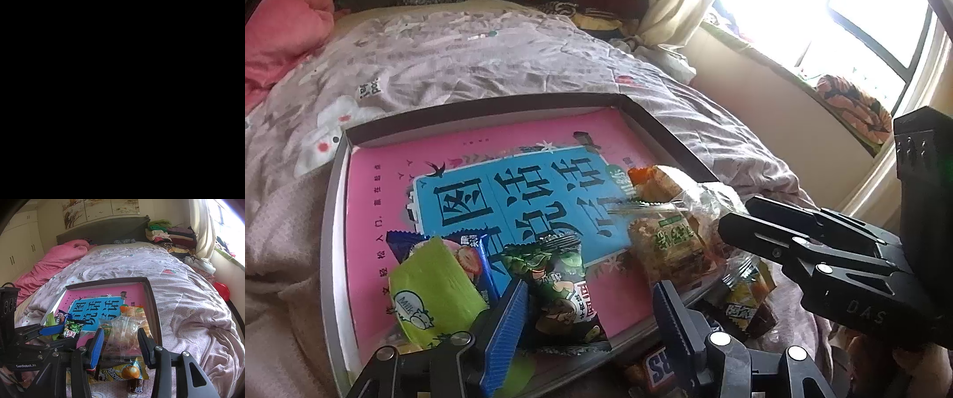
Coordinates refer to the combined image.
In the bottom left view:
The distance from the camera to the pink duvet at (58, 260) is 57.8 cm.
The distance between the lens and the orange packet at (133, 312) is 18.7 cm.
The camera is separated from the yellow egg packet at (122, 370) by 11.3 cm.
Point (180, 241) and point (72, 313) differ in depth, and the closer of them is point (72, 313).
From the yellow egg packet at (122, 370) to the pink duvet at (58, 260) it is 84.1 cm.
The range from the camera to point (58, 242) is 153.7 cm.
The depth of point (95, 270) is 47.3 cm.
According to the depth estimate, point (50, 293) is 34.7 cm from the camera.
